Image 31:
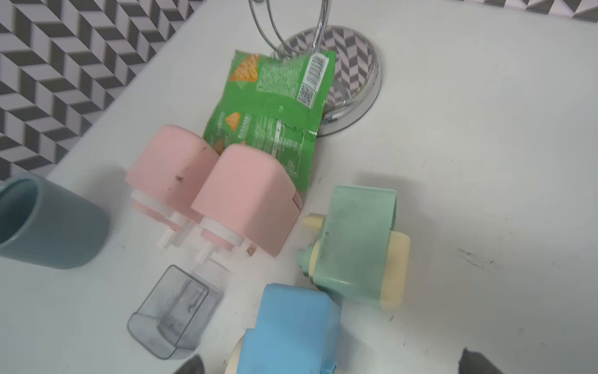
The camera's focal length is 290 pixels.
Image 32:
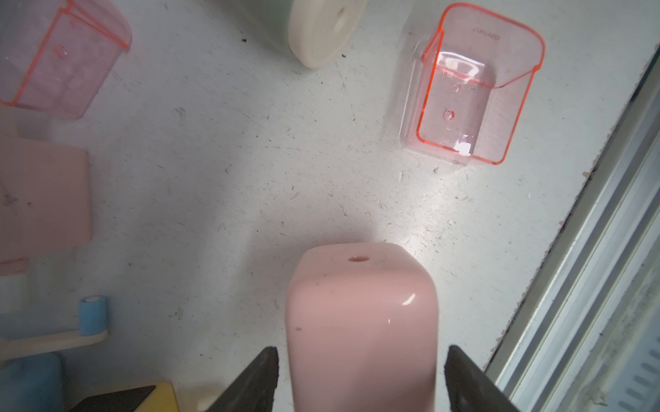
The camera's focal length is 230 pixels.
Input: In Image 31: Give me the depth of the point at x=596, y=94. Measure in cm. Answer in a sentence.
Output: Measured from the camera, the point at x=596, y=94 is 28.6 cm away.
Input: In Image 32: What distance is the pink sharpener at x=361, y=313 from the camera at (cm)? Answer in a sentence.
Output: The camera depth at the pink sharpener at x=361, y=313 is 7.8 cm.
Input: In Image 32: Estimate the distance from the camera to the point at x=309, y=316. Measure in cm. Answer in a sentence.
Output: The camera is separated from the point at x=309, y=316 by 7.7 cm.
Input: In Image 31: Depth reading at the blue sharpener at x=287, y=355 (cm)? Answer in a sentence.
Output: From the lens, the blue sharpener at x=287, y=355 is about 18.2 cm away.
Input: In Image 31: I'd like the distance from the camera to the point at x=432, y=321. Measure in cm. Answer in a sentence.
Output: The estimated depth of the point at x=432, y=321 from the camera is 22.0 cm.
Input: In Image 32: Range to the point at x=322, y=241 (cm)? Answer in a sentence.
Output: Relative to the camera, the point at x=322, y=241 sits at a depth of 15.1 cm.
